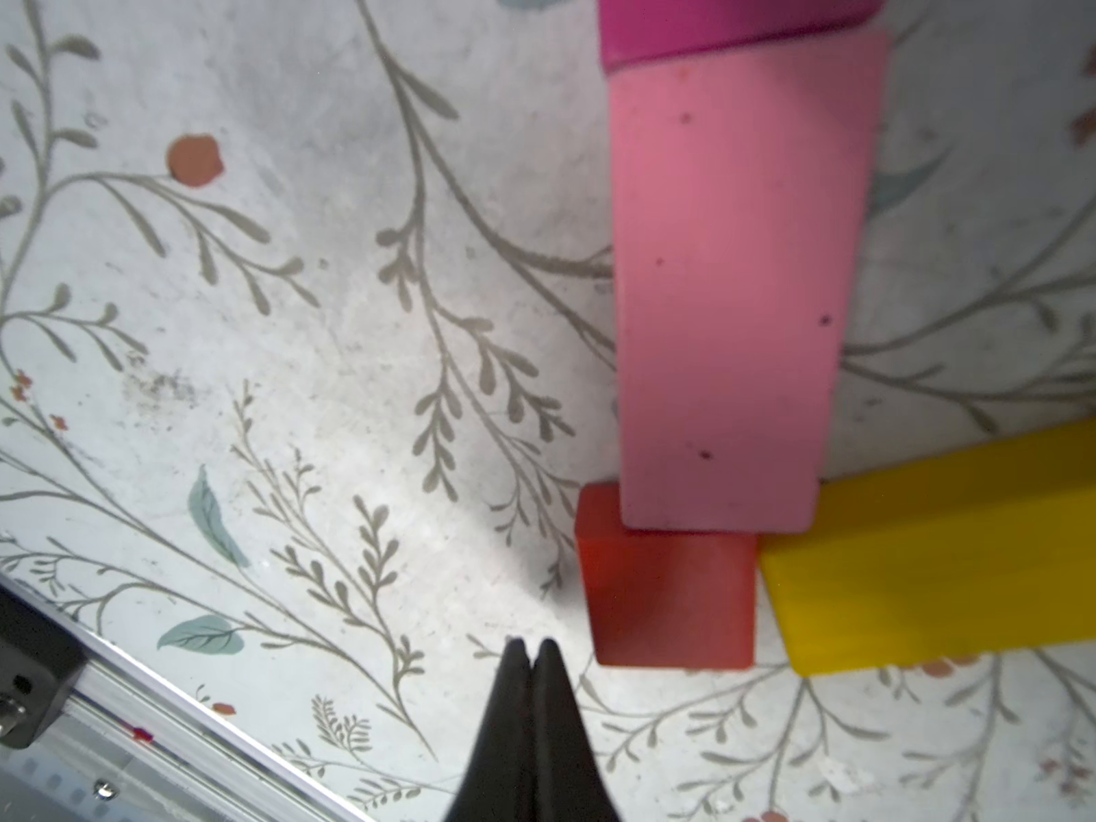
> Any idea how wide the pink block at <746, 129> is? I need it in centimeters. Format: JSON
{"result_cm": 2.8}
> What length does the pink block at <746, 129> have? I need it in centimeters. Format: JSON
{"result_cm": 5.9}
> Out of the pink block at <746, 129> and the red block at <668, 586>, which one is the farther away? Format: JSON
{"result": "red block"}
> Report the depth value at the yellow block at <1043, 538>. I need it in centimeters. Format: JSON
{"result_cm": 6.5}
